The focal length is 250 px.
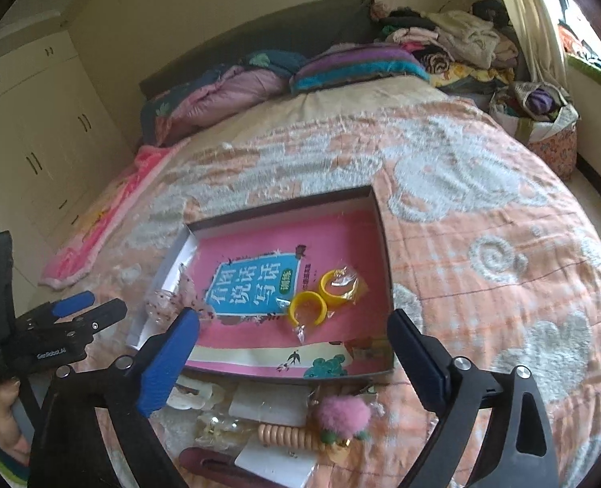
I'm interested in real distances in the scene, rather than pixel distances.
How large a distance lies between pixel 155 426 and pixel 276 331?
191 mm

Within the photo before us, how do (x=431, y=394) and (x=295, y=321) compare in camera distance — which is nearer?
(x=431, y=394)

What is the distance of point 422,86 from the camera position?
26.67 inches

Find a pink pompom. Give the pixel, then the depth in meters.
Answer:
(345, 415), 0.138 meters

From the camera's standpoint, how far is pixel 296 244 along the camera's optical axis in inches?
12.33

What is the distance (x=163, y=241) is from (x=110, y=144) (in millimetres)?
2647

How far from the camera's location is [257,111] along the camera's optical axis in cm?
101.9

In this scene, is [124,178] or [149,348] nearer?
[149,348]

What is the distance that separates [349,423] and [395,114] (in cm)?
61.7

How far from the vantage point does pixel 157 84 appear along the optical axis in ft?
5.347

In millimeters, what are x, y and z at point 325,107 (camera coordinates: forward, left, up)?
(728, -84, 451)

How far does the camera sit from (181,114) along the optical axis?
1.053 meters

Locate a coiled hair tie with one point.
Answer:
[285,437]

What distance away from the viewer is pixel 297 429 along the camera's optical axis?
0.498 feet

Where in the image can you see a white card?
[273, 463]

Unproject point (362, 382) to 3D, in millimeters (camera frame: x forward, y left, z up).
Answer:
(168, -50, -108)

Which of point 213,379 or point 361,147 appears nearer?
point 213,379

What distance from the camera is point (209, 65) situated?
5.056ft

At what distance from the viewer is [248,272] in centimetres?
30.2

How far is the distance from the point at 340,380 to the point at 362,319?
0.228ft
